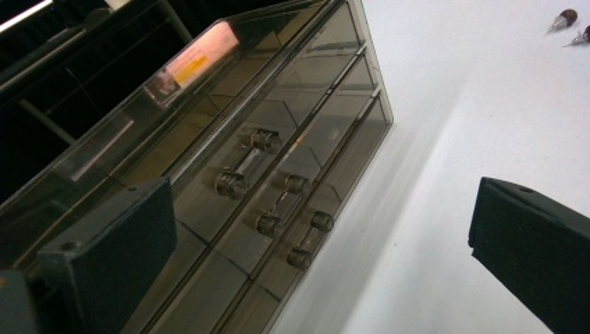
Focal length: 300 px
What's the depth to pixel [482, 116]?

about 0.205 m

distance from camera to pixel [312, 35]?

about 0.152 m

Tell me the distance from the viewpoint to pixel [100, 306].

about 0.058 m

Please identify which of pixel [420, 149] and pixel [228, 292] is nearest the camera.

pixel [228, 292]

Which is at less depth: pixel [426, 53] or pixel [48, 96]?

pixel [426, 53]

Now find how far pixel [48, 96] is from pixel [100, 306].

about 1.493 m

